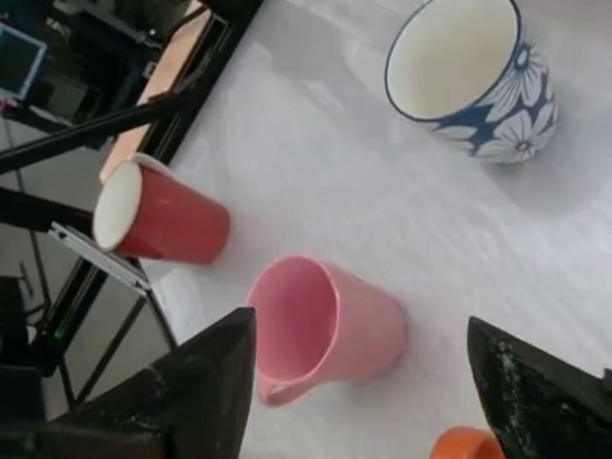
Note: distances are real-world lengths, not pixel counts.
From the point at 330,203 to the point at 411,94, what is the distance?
181 mm

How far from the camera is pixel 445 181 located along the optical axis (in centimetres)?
38.6

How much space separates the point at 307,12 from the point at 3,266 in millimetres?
3851

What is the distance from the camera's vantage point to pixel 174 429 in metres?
0.06

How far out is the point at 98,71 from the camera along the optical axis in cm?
267.3

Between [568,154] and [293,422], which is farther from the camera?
[293,422]

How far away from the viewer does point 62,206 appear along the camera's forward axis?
2.130 feet

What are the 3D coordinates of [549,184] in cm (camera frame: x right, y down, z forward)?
(16.5, -3.0, 33.1)

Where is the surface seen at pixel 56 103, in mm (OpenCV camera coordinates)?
(-1330, -673, 2623)

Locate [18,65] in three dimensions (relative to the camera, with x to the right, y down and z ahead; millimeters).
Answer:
(-1326, -757, 2269)

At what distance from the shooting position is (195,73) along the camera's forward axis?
0.65 m

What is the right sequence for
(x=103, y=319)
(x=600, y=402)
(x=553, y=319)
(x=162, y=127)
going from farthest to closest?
(x=103, y=319), (x=162, y=127), (x=553, y=319), (x=600, y=402)

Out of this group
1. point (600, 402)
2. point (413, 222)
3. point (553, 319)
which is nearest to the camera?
point (600, 402)

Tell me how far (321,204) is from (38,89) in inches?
101.52

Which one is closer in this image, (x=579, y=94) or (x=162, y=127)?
(x=579, y=94)

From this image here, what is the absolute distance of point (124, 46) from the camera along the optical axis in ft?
8.49

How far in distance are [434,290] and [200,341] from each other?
307 millimetres

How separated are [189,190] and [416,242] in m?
0.26

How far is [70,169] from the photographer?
3199mm

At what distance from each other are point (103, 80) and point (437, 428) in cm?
283.6

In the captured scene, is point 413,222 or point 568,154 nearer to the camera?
point 568,154

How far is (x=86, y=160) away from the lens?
9.963 ft

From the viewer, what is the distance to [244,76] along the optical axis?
614 mm
